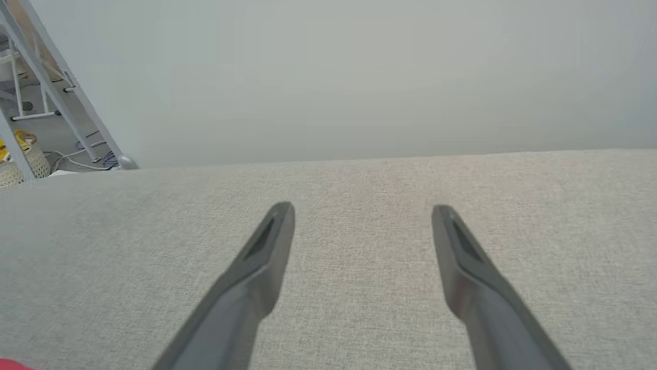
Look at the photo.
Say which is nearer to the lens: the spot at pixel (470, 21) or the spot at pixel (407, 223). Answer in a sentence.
The spot at pixel (407, 223) is nearer the lens.
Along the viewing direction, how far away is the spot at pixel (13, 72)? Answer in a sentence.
The spot at pixel (13, 72) sits about 226.0 cm away.
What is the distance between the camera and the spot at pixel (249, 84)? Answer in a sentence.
That's 65.5 cm.
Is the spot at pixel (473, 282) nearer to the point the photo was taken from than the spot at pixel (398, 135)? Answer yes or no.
Yes
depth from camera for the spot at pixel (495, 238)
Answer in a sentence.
The spot at pixel (495, 238) sits about 29.4 cm away.
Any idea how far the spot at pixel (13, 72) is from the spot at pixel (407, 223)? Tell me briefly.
Around 295.8 cm.
